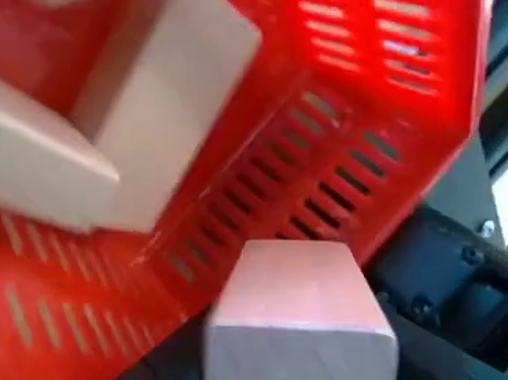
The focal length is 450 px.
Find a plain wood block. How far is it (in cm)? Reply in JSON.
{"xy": [298, 332], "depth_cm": 7.3}
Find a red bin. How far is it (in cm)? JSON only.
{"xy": [217, 148], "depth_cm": 15.3}
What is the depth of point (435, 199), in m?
0.20
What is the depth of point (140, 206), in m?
0.13
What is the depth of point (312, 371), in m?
0.07
